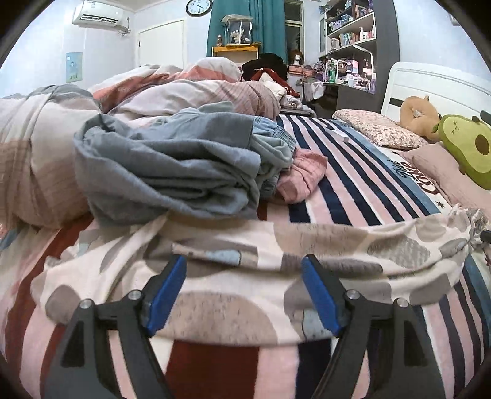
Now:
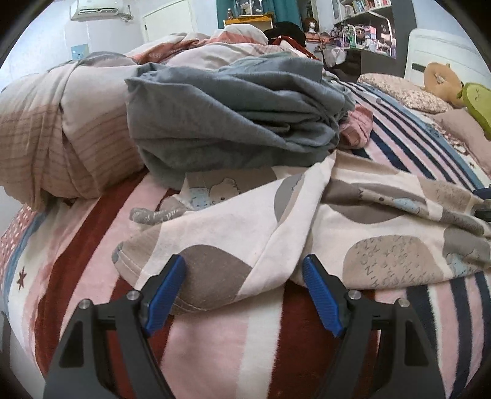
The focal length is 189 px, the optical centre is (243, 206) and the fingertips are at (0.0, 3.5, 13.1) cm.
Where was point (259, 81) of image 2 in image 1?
[171, 150]
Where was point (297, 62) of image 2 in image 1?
[226, 120]
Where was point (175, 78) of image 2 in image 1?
[104, 145]
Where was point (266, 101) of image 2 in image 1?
[177, 171]
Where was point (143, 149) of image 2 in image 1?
[89, 198]
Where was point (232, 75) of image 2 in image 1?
[148, 144]
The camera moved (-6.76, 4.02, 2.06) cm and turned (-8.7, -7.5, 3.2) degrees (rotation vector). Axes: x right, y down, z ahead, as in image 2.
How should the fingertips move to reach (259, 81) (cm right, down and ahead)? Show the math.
Same point in image 1: (171, 150)
Lens distortion: too large to triangulate
Depth by eye ≈ 15.1 cm
Right of the camera ≈ 1.5 cm
Down from the camera ≈ -12.0 cm
Offset = (right, down, depth) − fingertips = (1.5, -12.0, 15.1) − (0.0, 3.5, 13.1) = (1.5, -15.5, 2.0) cm
Between the fingers? no
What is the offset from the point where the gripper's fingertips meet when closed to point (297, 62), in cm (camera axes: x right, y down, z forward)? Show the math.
Same point in image 1: (226, 120)
Lens distortion: too large to triangulate
Depth by eye ≈ 17.5 cm
Right of the camera ≈ 6.7 cm
Down from the camera ≈ -17.7 cm
Offset = (right, down, depth) − fingertips = (6.7, -17.7, 17.5) − (0.0, 3.5, 13.1) = (6.7, -21.2, 4.4) cm
Between the fingers? no
